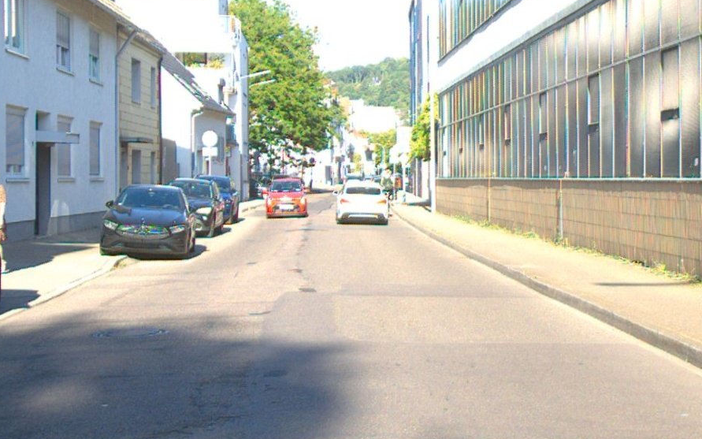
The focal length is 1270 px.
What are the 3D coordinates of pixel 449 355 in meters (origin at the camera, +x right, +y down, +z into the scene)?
(0.88, 1.15, 11.38)

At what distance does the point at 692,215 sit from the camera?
17.7 meters

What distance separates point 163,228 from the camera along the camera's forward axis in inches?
1016

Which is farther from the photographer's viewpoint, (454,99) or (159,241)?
(454,99)

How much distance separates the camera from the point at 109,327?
47.2ft

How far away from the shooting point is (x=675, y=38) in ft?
61.2

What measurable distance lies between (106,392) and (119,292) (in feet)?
31.2

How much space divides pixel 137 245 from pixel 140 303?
8561 millimetres

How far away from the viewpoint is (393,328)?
1375 centimetres

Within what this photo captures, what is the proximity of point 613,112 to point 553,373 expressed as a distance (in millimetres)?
12869

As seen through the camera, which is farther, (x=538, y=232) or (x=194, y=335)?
(x=538, y=232)

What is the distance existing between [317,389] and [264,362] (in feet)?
4.95

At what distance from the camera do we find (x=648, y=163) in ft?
67.2

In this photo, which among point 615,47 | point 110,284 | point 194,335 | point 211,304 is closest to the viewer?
point 194,335

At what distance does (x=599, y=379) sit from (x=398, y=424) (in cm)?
235

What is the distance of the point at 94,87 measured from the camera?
37.7 m

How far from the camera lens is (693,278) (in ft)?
57.5

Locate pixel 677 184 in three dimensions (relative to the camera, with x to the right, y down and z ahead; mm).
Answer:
(4787, -482, 18484)

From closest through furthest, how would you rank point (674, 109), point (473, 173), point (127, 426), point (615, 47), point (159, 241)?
point (127, 426), point (674, 109), point (615, 47), point (159, 241), point (473, 173)

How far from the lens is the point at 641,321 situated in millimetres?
13409

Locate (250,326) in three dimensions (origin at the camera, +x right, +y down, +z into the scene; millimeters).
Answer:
(-1093, 1109, 13996)

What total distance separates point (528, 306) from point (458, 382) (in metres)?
6.66

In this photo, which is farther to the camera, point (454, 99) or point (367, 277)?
point (454, 99)
